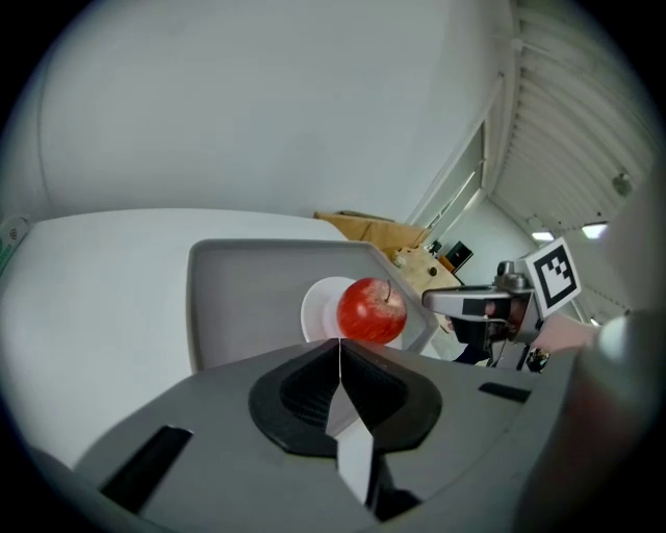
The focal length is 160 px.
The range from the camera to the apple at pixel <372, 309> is 15 cm.
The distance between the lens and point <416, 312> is 31 cm.
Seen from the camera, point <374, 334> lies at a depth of 14 cm.
